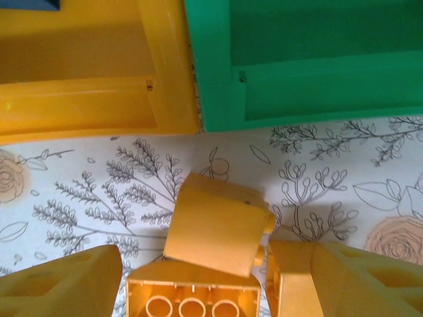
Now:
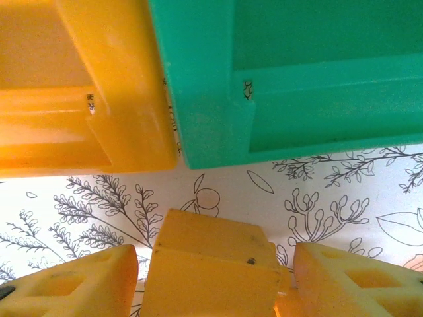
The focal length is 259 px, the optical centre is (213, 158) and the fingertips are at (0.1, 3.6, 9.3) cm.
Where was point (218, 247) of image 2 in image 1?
[225, 193]
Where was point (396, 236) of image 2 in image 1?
[370, 202]
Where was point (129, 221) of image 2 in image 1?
[161, 182]
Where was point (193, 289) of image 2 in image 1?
[205, 219]
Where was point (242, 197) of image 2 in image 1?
[246, 166]
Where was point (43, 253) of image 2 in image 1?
[97, 205]
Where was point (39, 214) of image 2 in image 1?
[95, 175]
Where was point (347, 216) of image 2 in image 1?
[329, 184]
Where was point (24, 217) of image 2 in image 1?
[85, 177]
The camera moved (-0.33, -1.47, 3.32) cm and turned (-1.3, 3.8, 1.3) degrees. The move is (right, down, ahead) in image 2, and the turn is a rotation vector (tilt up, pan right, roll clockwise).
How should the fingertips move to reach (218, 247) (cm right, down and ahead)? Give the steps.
In image 1: (225, 193)
Lens distortion: small
Without the rotation = (225, 193) rotated by (1.3, -3.8, -1.3) degrees = (209, 187)
Disparity in y = 187 - 247 = -60 px
Pixels from centre = 187 - 158 = 29 px
Depth = (focal length * move down - pixels from centre * move ahead) / disparity = (259 * (-1.47) - 29 * 3.32) / (-60) = (-380.73 - 96.28) / (-60) = -477.01 / (-60) = 8.0 cm
Right of the camera = (x - centre x) * depth / focal length = (218 - 213) * 8.0 / 259 = 0.2 cm
Down from the camera = (y - centre y) * depth / focal length = (247 - 158) * 8.0 / 259 = 2.7 cm
Offset = (right, down, depth) - fingertips = (0.2, 2.7, 8.0) - (0.1, 3.6, 9.3) = (0.1, -0.9, -1.3) cm
If I closed now, would that point be between the fingertips? maybe
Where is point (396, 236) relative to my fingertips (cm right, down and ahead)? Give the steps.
In image 1: (370, 202)
Lens distortion: small
Without the rotation = (370, 202) rotated by (1.3, -3.8, -1.3) degrees = (348, 191)
Disparity in x = 348 - 396 = -48 px
Pixels from centre = 348 - 213 = 135 px
Depth = (focal length * move right - pixels from centre * move ahead) / disparity = (259 * (-0.33) - 135 * 3.32) / (-48) = (-85.47 - 448.2) / (-48) = -533.67 / (-48) = 11.1 cm
Right of the camera ≈ 8.0 cm
Down from the camera ≈ 3.4 cm
Offset = (right, down, depth) - fingertips = (8.0, 3.4, 11.1) - (0.1, 3.6, 9.3) = (7.9, -0.2, 1.8) cm
If I closed now, would that point be between the fingertips? no
